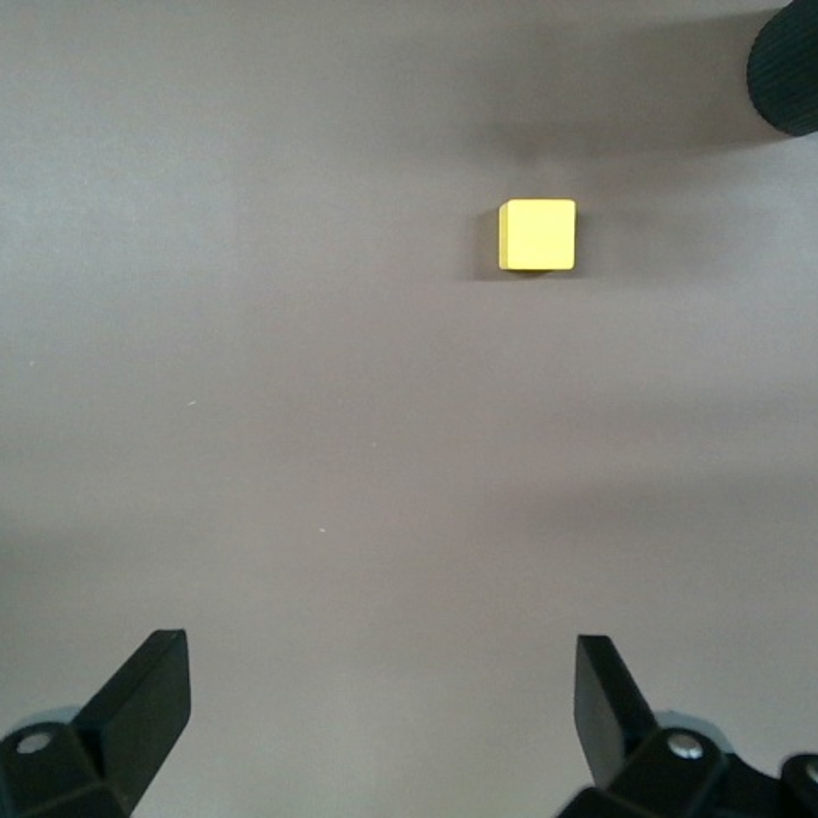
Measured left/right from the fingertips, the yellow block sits 0.089 meters right.
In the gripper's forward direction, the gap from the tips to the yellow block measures 0.331 meters.
